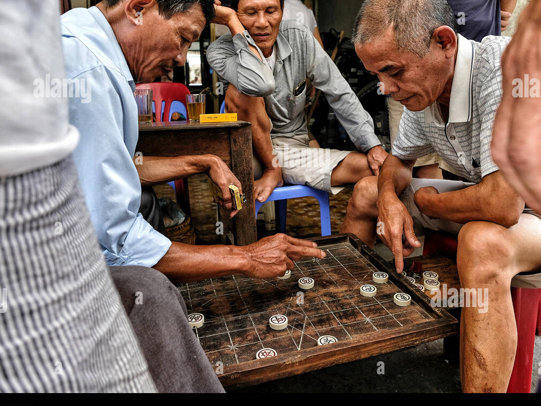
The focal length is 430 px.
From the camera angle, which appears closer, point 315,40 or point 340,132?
point 315,40

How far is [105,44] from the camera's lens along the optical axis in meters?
1.51

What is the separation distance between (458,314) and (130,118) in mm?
1741

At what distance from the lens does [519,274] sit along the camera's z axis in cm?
164

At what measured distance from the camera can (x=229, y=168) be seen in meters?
2.33

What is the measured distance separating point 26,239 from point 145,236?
101cm

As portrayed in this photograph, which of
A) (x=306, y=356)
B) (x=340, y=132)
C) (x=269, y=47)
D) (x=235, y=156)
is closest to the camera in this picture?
(x=306, y=356)

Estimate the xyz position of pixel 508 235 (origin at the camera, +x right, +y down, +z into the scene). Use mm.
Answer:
(876, 121, 1518)

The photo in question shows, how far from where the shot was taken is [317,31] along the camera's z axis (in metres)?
4.54

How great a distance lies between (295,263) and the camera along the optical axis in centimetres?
191

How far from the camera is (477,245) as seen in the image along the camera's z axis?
154cm

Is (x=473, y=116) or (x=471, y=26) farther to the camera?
(x=471, y=26)

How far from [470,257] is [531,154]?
3.82 ft

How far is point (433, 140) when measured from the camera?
2.12 meters

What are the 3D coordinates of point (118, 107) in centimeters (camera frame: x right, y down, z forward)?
(-49, -31, 142)

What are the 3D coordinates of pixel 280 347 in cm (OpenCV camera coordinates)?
(3, 45, 135)

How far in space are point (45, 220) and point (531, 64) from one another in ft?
1.97

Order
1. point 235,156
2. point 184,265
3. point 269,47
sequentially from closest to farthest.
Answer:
1. point 184,265
2. point 235,156
3. point 269,47

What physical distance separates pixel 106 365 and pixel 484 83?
66.7 inches

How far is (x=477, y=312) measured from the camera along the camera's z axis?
1517mm

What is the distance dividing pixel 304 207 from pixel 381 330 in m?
3.40

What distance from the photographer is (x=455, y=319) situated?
4.58 ft
